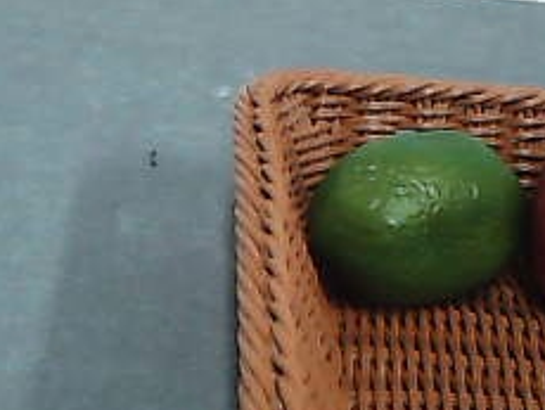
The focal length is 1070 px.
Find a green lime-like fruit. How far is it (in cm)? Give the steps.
Position in the image: (413, 221)
Endpoints: (309, 218), (522, 218)
Size in the image = 522 - 309 = 213 px
Actual size ≈ 7.1 cm
Depth = focal length · actual size / size in the image = 1070 · 7.1 / 213 = 35.7 cm
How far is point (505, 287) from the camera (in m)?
0.38
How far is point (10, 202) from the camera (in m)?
0.42
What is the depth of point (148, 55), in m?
0.57
